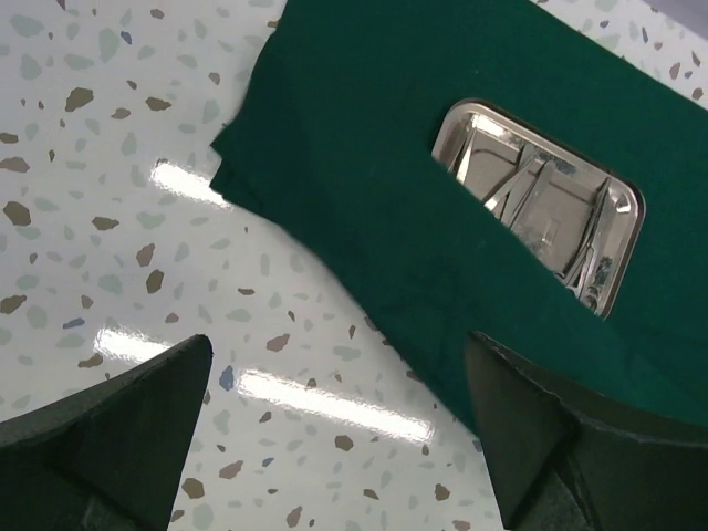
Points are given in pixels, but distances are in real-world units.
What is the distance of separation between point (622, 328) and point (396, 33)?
385 millimetres

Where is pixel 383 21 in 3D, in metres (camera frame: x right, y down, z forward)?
(0.020, -0.229, 0.395)

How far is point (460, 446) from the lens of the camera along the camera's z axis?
0.427m

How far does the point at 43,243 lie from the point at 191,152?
137 millimetres

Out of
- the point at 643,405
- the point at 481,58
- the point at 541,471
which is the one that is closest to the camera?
the point at 541,471

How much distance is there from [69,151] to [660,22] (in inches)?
23.69

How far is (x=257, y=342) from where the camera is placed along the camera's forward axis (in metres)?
0.380

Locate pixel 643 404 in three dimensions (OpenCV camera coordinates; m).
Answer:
(0.305, 0.146, 0.461)

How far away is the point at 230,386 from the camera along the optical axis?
0.375 m

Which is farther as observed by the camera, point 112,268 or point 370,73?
point 370,73

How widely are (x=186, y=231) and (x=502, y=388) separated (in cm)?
31.8

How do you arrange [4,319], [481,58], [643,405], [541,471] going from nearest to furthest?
[541,471] → [4,319] → [481,58] → [643,405]

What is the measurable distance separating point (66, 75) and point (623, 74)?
531mm

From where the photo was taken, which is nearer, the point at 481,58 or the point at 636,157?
the point at 481,58

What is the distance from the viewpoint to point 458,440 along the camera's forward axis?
42.6cm

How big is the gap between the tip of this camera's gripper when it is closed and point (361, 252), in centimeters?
25.2

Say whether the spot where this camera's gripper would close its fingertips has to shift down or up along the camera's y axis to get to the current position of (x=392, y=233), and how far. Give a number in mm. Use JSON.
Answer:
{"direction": "up", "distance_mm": 57}

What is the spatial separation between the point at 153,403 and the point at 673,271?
1.807 feet

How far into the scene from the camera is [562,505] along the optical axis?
8.0 centimetres

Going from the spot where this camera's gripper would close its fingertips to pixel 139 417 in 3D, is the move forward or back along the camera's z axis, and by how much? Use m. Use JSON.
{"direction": "back", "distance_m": 0.050}

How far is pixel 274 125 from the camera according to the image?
37.6 cm

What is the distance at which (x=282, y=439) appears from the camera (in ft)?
1.270

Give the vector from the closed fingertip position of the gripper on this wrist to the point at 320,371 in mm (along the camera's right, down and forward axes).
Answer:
(-29, 68, 245)

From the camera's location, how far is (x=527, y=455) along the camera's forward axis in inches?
3.77

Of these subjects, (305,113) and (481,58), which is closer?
(305,113)

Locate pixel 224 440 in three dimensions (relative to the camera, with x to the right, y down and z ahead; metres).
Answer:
(-0.120, 0.150, 0.376)

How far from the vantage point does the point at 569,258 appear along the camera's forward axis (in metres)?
0.447
